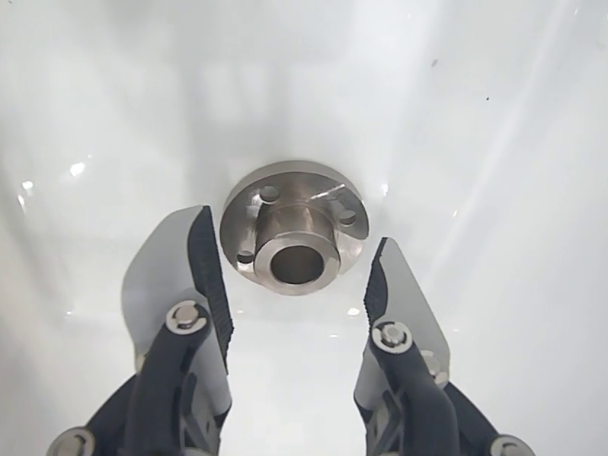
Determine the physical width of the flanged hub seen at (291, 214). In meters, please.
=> 0.053 m, roughly.
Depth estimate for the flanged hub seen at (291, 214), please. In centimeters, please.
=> I'd say 12.6 cm.
